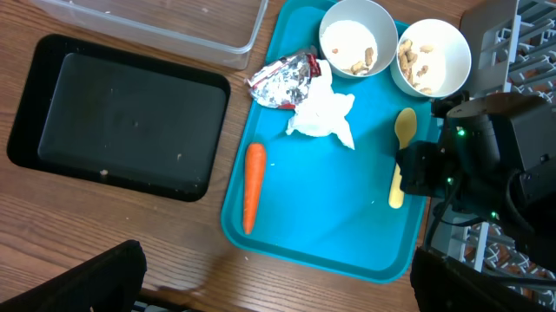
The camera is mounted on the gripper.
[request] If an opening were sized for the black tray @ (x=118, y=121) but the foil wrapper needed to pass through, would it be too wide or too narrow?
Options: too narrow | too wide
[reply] too wide
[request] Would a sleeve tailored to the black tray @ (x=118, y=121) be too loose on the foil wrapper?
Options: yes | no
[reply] yes
